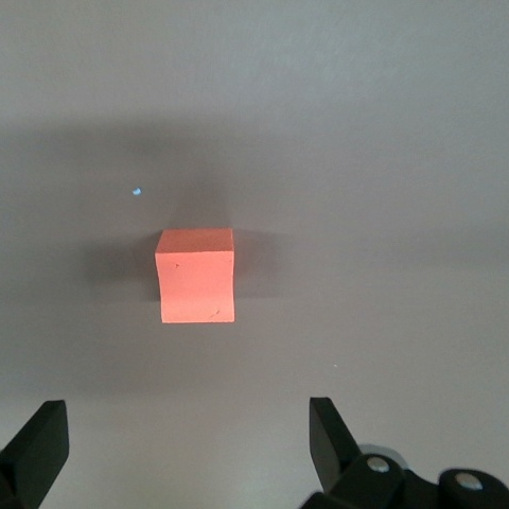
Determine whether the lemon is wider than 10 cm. I don't see the lemon anywhere in the frame.
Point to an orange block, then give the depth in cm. column 195, row 276, 33.1 cm
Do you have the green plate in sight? no
